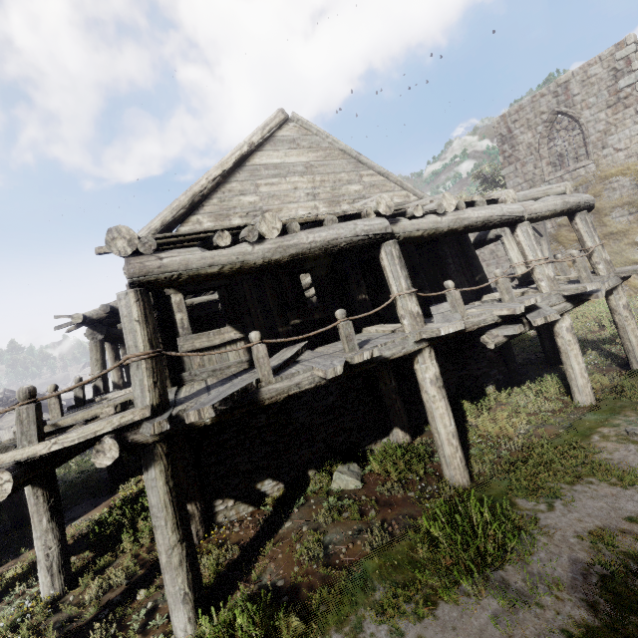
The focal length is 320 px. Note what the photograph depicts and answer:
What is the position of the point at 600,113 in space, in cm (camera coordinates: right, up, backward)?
(1317, 963, -1492)

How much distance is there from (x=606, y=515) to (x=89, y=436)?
6623 mm

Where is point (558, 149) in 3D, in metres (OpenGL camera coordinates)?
(15.65, 11.10, -20.83)

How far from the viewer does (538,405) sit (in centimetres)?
792

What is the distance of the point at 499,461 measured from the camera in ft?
20.5

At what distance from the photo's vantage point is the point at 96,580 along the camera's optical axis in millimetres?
5426

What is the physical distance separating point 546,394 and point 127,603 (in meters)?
9.94

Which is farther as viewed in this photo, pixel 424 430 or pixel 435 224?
pixel 424 430

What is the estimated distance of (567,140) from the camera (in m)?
20.4

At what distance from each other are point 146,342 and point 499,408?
799 cm

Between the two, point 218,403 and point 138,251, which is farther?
point 138,251

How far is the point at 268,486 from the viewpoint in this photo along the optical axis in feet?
22.1

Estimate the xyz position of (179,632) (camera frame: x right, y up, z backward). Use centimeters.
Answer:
(-176, -396, -403)

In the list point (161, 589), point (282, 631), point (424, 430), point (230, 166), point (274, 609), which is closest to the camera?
point (282, 631)

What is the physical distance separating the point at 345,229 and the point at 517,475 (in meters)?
5.16

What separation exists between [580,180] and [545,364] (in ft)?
36.7

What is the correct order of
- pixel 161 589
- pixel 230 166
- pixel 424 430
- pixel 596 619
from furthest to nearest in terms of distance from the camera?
pixel 424 430, pixel 230 166, pixel 161 589, pixel 596 619

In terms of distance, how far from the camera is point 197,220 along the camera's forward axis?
744cm

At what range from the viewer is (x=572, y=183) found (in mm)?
16297

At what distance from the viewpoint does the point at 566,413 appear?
24.3 feet

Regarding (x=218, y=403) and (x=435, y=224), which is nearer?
(x=218, y=403)

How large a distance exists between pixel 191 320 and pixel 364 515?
14844 mm

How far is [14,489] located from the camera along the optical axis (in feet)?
11.2
